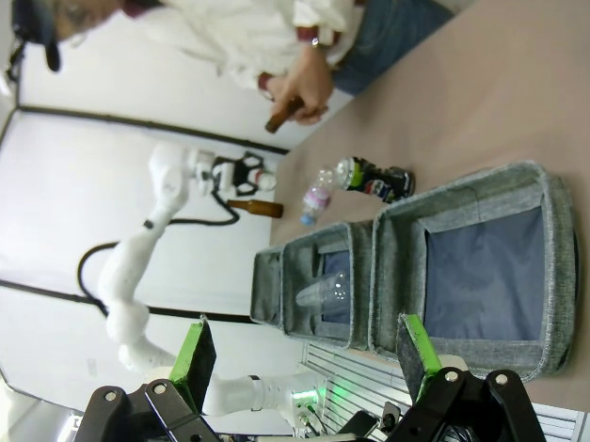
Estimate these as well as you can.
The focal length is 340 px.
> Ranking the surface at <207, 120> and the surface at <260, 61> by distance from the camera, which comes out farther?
surface at <207, 120>
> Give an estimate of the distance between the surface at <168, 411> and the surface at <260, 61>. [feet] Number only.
2.6
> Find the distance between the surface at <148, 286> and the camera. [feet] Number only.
4.9
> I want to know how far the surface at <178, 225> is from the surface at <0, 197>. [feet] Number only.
3.3
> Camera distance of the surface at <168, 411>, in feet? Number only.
0.3
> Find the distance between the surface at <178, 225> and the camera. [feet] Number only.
5.3
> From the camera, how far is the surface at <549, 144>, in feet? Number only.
1.1
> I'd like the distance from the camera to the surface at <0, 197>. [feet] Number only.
4.2
